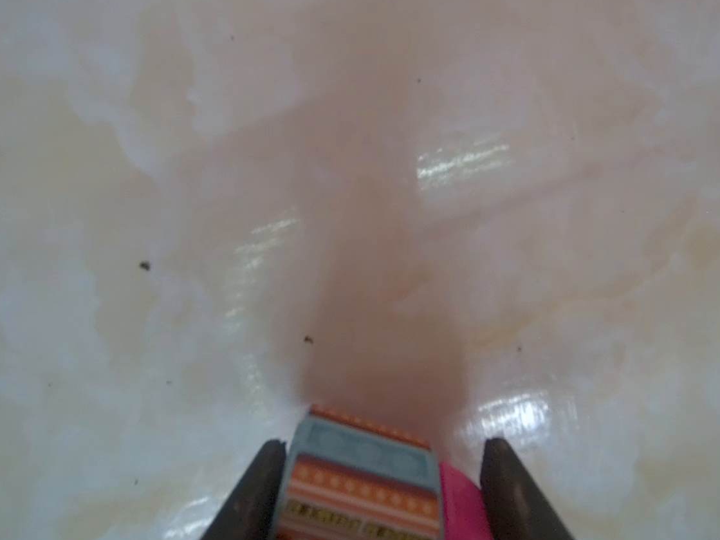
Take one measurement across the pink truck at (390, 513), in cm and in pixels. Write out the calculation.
Real size ≈ 4.0 cm
Edge pixels: (275, 513), (485, 513)
Size in the image = 485 - 275 = 210 px
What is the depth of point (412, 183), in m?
0.10
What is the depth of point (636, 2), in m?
0.10
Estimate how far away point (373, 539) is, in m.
0.07
